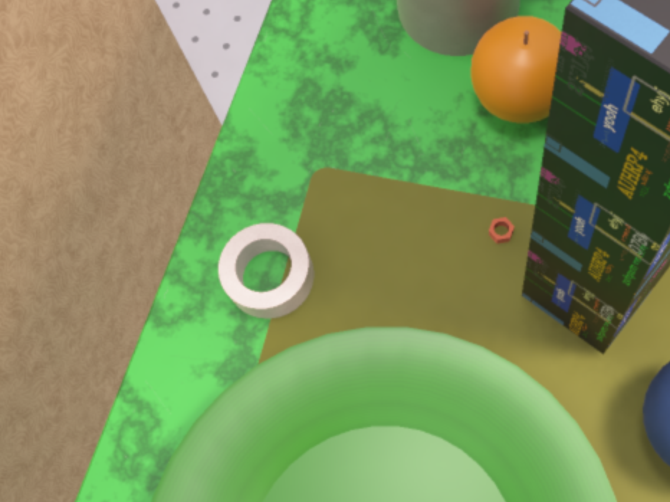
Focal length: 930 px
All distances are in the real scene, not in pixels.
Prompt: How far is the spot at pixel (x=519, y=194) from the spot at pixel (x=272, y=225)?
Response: 0.145m

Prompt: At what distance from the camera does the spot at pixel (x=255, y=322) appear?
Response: 0.534m

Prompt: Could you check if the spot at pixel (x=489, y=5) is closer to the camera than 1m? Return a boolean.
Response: true

